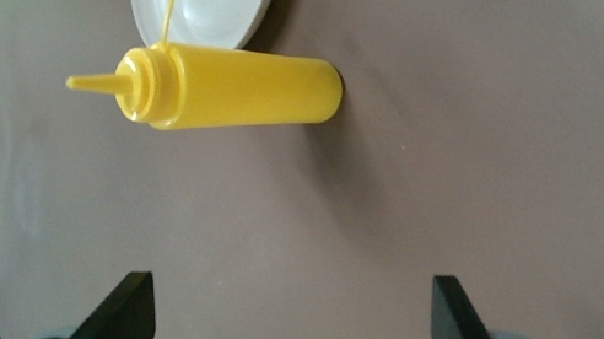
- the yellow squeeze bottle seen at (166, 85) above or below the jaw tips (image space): above
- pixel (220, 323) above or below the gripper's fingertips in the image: below
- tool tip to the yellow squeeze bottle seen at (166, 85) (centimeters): 12.7
